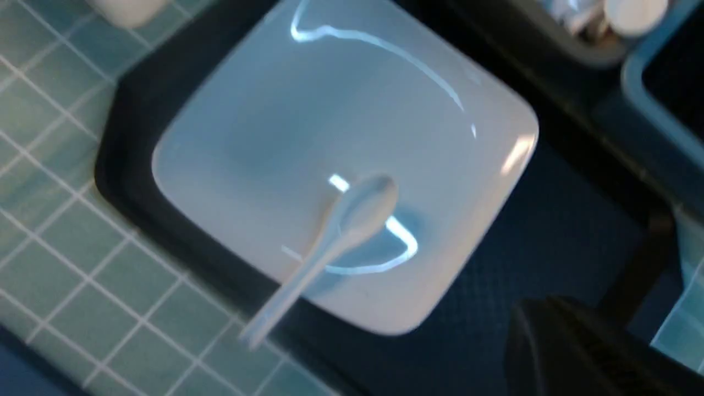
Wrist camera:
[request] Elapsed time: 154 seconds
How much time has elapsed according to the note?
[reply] The elapsed time is 154 seconds.
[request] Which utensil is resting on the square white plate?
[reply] Spoon
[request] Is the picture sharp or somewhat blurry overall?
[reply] Somewhat blurry
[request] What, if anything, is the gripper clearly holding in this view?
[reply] Nothing visible
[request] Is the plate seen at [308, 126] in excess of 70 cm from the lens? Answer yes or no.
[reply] no
